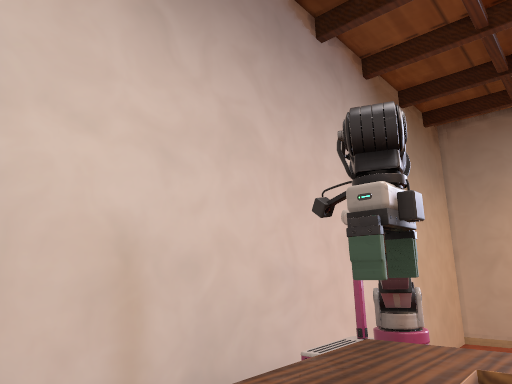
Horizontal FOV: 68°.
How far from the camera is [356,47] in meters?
3.764

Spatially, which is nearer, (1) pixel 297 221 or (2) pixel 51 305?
(2) pixel 51 305

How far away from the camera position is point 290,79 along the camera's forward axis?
112.32 inches

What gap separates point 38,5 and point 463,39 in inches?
130.05

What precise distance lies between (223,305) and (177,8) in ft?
5.323

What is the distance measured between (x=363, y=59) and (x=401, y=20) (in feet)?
2.061

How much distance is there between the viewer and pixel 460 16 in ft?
10.952

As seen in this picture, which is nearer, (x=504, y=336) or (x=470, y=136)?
(x=504, y=336)

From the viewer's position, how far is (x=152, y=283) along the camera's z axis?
1.699 m

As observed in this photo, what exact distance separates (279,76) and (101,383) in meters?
2.167

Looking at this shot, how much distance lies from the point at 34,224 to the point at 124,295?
45.7 centimetres

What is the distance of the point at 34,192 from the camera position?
138.8 centimetres

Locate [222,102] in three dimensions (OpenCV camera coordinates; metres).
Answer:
(-0.197, -0.527, 2.238)

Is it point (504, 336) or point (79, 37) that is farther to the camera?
point (504, 336)

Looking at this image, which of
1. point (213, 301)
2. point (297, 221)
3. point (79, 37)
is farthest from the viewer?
point (297, 221)

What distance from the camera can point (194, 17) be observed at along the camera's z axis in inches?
85.42

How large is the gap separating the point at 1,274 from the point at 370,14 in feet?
9.698

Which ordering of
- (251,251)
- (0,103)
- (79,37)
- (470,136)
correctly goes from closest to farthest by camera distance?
(0,103) < (79,37) < (251,251) < (470,136)

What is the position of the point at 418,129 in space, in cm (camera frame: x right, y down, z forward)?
(219.7, -84.5, 514.2)

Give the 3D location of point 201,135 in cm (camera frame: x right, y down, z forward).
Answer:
(-29.6, -30.7, 206.8)

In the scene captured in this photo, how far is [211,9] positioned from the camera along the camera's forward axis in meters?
2.293

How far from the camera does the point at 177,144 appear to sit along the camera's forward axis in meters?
1.931

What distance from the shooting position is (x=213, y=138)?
7.003ft
